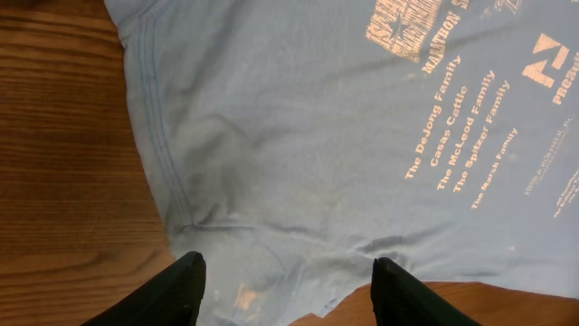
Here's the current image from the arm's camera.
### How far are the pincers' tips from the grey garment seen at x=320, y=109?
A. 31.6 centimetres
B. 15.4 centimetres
B

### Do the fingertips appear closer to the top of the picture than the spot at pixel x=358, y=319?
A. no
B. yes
B

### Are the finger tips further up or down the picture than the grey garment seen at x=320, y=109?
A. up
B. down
B

